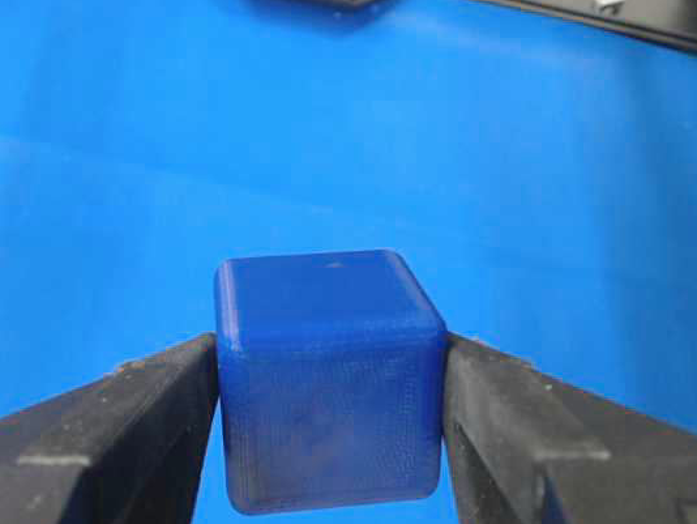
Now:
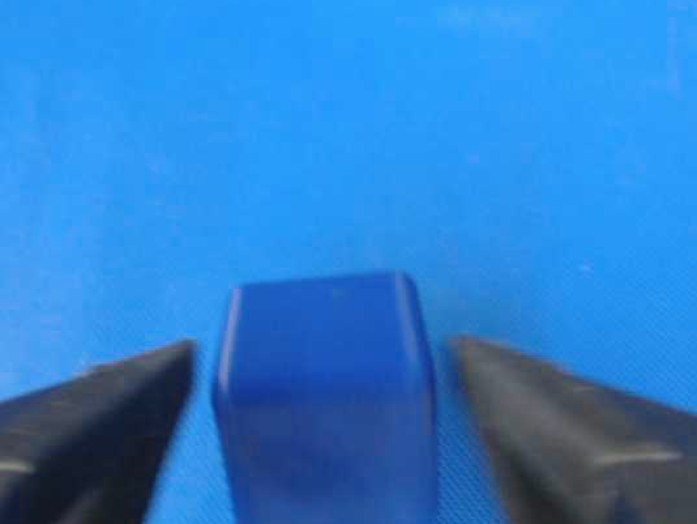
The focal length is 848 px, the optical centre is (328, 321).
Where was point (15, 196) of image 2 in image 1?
[75, 341]
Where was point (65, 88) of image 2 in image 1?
[104, 290]
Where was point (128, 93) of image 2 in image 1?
[136, 298]
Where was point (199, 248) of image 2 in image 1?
hidden
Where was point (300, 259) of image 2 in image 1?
hidden
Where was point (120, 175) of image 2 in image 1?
[131, 338]
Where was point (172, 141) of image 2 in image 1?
[158, 325]
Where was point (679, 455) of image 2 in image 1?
on the gripper
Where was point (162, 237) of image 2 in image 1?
hidden
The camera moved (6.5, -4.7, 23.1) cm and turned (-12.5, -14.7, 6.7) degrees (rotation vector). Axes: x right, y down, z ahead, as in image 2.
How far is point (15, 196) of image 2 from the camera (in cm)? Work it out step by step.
In image 1: (75, 341)
Lens distortion: small
With the camera's turn undone = (75, 341) rotated by (12.5, 14.7, -6.7) degrees = (291, 173)
Parallax in x = 291 - 15 = 276 px
Pixels from centre = 291 - 328 = -37 px
Depth = (focal length × move right - pixels from centre × move ahead) / parallax = (848 × 6.5 - (-37) × 23.1) / 276 = (5512 - (-854.7)) / 276 = 6366.7 / 276 = 23.1 cm
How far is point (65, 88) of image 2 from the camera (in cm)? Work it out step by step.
In image 1: (104, 290)
Lens distortion: small
With the camera's turn undone = (104, 290) rotated by (12.5, 14.7, -6.7) degrees = (311, 118)
Parallax in x = 311 - 65 = 246 px
Pixels from centre = 311 - 328 = -17 px
Depth = (focal length × move right - pixels from centre × move ahead) / parallax = (848 × 6.5 - (-17) × 23.1) / 246 = (5512 - (-392.7)) / 246 = 5904.7 / 246 = 24.0 cm
